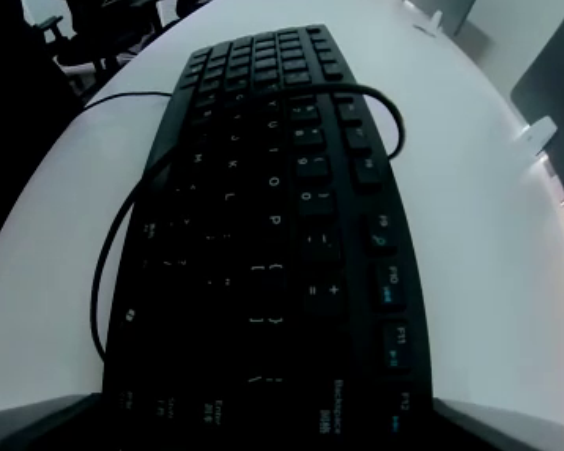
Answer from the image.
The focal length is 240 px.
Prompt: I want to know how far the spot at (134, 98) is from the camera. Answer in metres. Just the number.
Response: 0.184

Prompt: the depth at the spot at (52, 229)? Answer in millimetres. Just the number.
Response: 112

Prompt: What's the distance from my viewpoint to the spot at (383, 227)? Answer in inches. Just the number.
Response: 4.3

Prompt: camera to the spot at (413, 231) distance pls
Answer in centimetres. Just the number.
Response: 14.7

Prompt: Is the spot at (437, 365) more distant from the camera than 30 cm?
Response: no

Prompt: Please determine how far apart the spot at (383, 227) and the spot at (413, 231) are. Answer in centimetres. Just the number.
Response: 5.3

